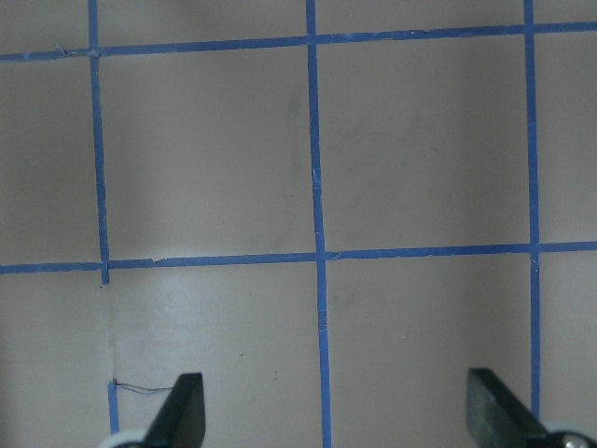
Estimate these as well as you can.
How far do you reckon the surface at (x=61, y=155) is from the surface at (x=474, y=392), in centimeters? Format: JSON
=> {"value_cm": 49.6}
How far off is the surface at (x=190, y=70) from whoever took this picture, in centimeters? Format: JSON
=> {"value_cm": 48.0}
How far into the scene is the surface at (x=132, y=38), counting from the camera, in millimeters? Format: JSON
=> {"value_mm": 479}
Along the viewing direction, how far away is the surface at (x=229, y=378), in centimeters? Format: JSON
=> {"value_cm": 50.0}
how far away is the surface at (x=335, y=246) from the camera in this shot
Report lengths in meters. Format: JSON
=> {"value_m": 0.488}
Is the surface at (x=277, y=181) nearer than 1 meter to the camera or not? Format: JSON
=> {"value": true}
